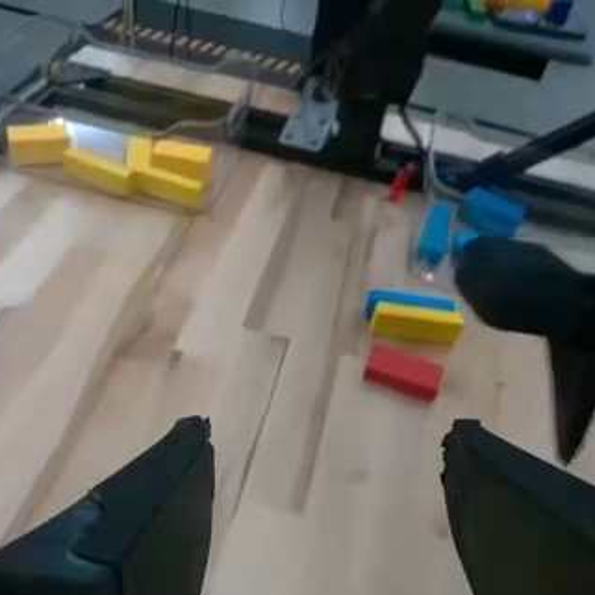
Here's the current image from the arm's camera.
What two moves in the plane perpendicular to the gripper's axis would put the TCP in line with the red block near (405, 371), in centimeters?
Right 9.2 centimeters / down 13.4 centimeters
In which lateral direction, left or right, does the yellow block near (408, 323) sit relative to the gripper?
Right
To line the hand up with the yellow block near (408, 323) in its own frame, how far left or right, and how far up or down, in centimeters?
Right 10.3 centimeters / down 10.8 centimeters
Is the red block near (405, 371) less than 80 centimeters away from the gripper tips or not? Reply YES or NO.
YES
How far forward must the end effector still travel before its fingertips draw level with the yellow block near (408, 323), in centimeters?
39.5 centimeters
